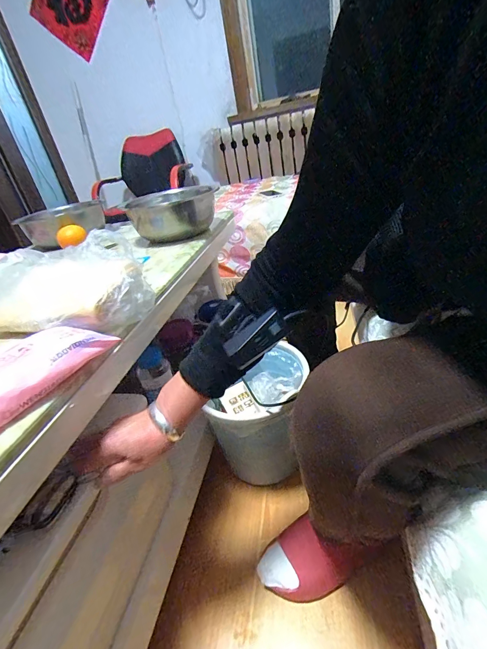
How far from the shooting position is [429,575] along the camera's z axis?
0.263 m

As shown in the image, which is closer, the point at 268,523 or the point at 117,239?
the point at 117,239

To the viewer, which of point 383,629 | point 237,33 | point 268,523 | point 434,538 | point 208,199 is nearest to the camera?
point 434,538

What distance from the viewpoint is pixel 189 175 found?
206.0 cm

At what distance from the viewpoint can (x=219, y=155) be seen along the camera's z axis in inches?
82.75

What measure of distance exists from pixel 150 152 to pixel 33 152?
2.368ft

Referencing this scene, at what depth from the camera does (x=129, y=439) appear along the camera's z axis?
1.189 feet

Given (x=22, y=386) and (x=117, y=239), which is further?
(x=117, y=239)

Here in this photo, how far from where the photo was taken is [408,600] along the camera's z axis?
0.486 m

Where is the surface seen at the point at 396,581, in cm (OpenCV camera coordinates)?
(24.3, 40.9, 50.6)

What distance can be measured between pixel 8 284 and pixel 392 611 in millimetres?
760

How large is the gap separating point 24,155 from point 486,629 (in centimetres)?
260.8

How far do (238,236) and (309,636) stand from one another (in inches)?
46.71

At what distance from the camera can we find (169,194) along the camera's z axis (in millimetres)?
855

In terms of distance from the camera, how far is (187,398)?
36.3 centimetres

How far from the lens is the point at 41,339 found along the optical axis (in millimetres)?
342

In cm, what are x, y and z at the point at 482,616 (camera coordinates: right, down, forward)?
(15.7, 19.1, 20.8)

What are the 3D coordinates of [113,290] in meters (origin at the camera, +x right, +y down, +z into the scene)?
(-0.164, -0.043, 0.402)

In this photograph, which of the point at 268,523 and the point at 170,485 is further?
the point at 268,523

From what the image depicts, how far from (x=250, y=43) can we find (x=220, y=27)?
1.437 feet

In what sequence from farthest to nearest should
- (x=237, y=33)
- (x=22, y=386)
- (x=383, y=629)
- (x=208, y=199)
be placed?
(x=237, y=33) > (x=208, y=199) > (x=383, y=629) > (x=22, y=386)

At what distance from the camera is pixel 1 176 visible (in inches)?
82.21

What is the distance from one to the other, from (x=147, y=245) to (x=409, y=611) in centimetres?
87.9
